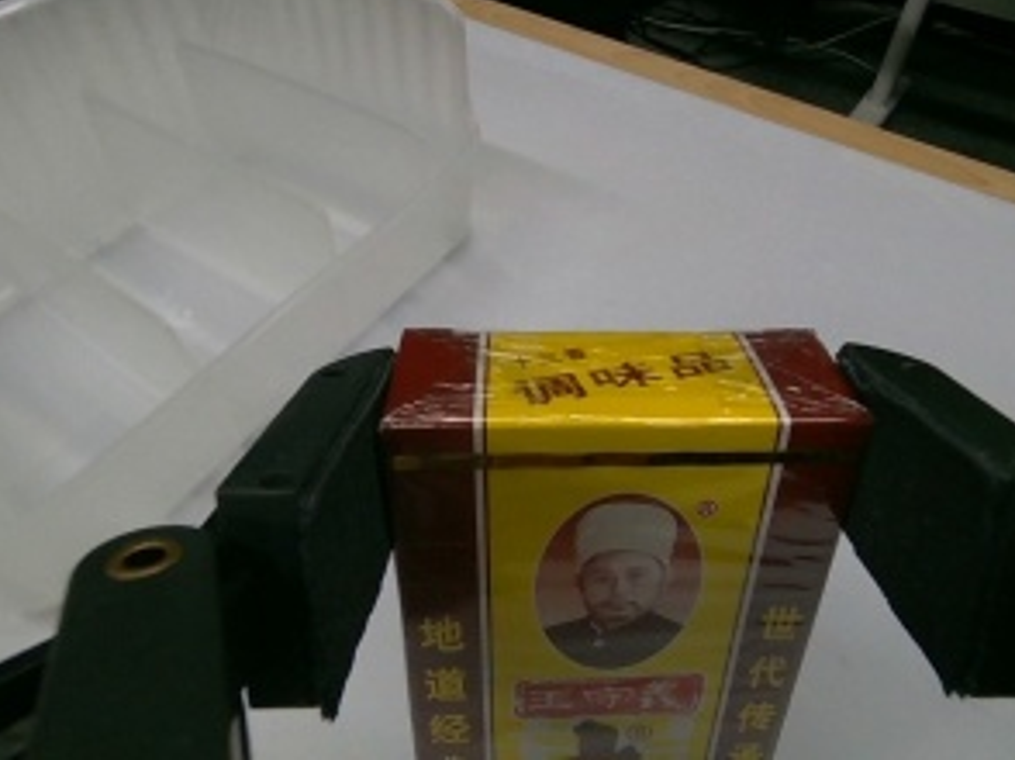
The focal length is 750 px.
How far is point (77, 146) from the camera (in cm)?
28.9
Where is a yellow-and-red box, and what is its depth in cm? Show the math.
Location: (623, 464)
Opposite edges: (398, 544), (833, 544)
Span in pixels = 833 - 398 = 435 px
Actual span ≈ 5.2 cm
Distance from the camera = focal length × actual span / span in pixels = 750 × 5.2 / 435 = 9.0 cm
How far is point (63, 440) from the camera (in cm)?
24.9
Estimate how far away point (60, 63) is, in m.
0.274
